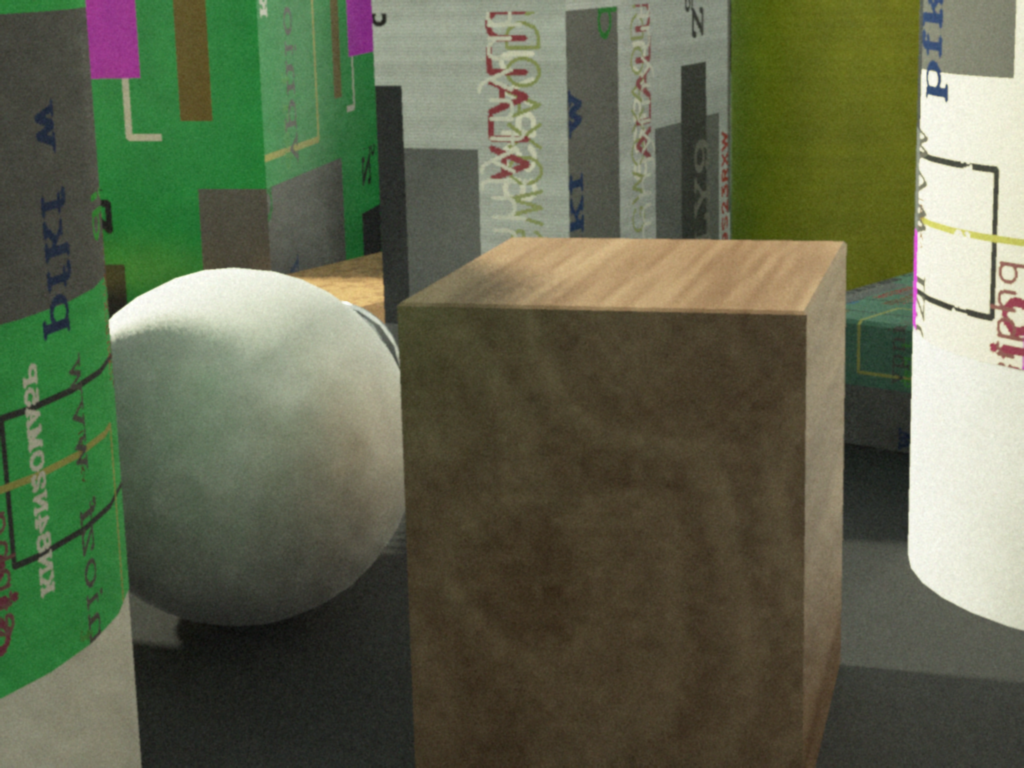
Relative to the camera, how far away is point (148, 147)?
0.407m

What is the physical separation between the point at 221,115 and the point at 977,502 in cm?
19.2

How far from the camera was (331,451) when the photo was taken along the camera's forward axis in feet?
0.886

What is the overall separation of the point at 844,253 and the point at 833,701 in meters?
0.062

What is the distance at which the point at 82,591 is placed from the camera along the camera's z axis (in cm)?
17.1

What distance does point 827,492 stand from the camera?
0.241m

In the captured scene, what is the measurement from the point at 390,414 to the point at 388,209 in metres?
0.073

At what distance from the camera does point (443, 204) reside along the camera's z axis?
0.339 meters

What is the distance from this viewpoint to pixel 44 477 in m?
0.164

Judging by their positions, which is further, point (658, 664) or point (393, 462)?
point (393, 462)

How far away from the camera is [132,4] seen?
0.400 m

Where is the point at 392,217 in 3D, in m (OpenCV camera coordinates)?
(-0.022, -0.031, 0.344)

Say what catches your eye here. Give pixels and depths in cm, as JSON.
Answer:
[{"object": "bulb", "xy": [254, 444], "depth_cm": 26.5}]

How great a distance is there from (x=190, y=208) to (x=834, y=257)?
0.200m

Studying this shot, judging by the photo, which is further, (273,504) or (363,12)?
(363,12)

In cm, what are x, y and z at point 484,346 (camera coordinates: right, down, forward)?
(-0.3, -0.4, 21.8)

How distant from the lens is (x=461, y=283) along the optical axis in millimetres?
232
